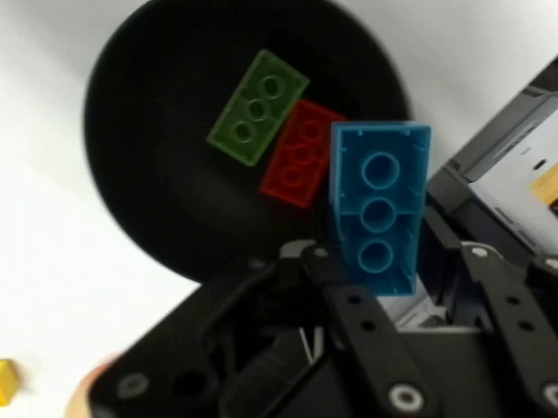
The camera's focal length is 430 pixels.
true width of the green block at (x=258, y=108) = 34 mm.
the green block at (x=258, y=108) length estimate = 65 mm.
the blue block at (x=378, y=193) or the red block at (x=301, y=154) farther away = The red block.
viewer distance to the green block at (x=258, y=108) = 256 mm.
